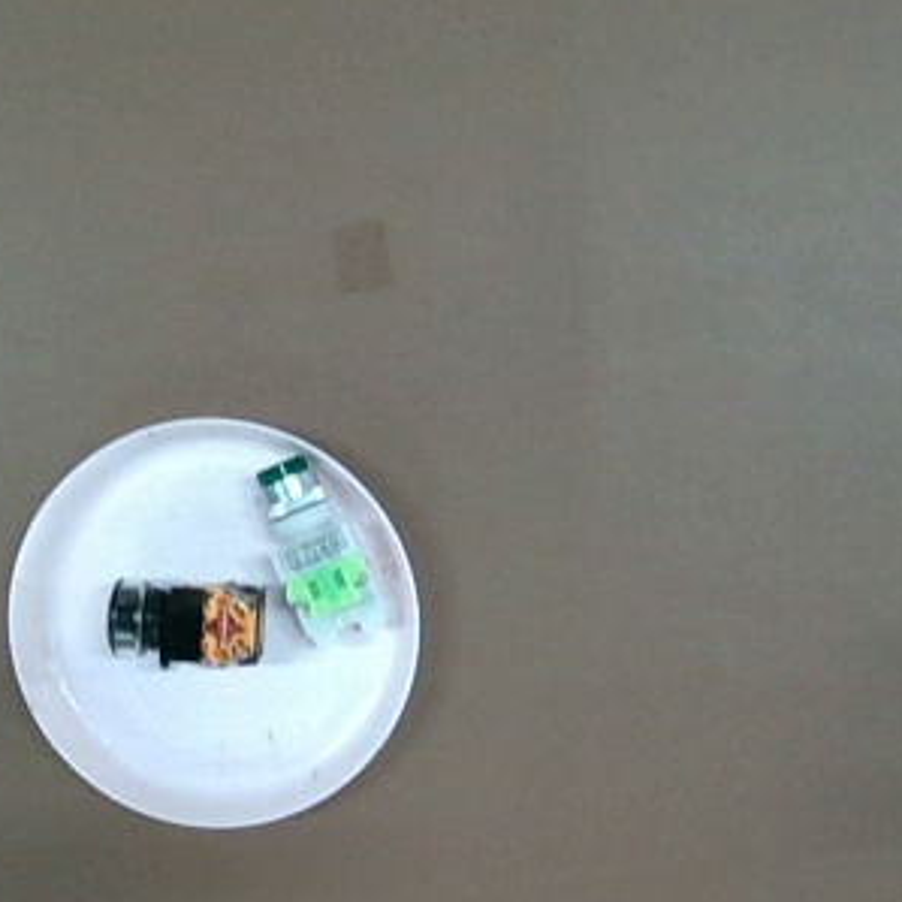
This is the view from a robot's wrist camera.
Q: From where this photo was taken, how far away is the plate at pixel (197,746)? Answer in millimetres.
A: 545 mm
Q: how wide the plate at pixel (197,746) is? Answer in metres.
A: 0.185 m
